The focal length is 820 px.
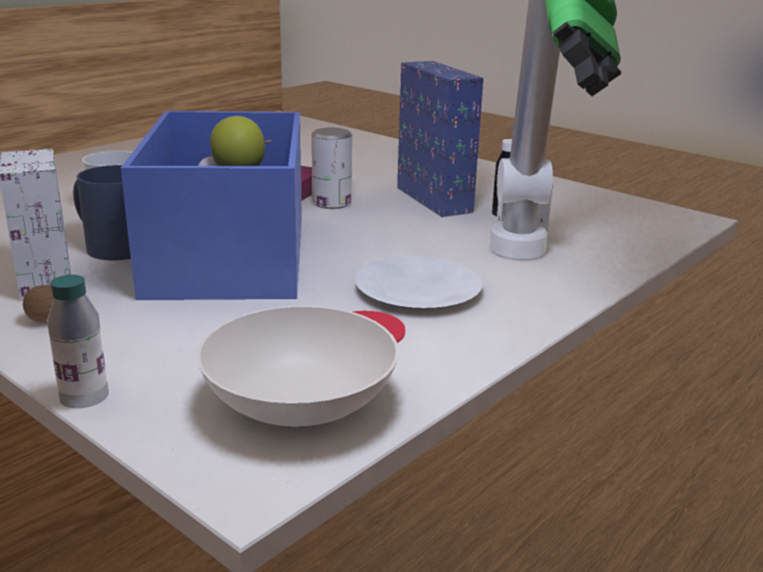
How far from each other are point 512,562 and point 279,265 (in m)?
1.173

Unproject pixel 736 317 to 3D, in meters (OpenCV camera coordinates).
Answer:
(1.335, 0.120, 3.082)

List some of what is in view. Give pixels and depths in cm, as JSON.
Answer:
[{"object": "plate", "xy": [419, 281], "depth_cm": 108.1}, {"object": "mug", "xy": [102, 212], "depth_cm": 110.2}]

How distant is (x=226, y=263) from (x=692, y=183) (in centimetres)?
418.3

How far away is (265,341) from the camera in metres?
0.870

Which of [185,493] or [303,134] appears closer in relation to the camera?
[185,493]

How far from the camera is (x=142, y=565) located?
184.6 cm

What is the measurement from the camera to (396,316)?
0.996 metres

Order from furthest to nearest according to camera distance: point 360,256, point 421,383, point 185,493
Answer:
point 360,256, point 421,383, point 185,493

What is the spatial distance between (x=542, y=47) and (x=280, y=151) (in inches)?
16.84

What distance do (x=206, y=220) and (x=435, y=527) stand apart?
124.9 centimetres

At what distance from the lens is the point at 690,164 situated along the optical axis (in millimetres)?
5027

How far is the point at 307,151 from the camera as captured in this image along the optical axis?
1.676 m

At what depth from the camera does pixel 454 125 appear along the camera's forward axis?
1.269 metres

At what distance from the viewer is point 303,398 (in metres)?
0.814

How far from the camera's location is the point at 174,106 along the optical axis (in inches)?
70.14

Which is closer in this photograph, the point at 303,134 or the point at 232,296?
the point at 232,296

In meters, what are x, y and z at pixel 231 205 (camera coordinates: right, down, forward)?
(-0.179, -0.096, 0.976)
